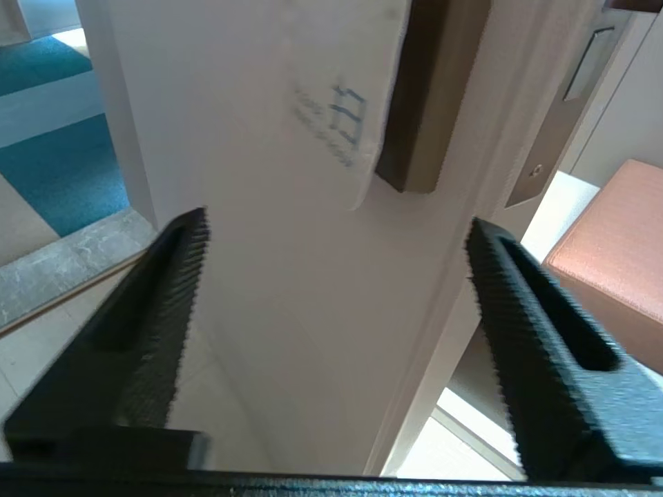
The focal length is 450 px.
[INFO] line length the spot at [243, 182] to the spot at [284, 444] (centimetres): 50.7
[INFO] range to the spot at [284, 444] (centimetres): 78.1
[INFO] depth at the spot at [18, 352] (centimetres): 105.9
[INFO] distance camera to the spot at [255, 173] (centimetres): 46.6
[INFO] the spot at [243, 182] depth from viewpoint (centimetres): 50.7
[INFO] nearest pick (the spot at [258, 30], the spot at [222, 389]): spot at [258, 30]
[INFO] range to the spot at [376, 82] (centimetres): 17.5
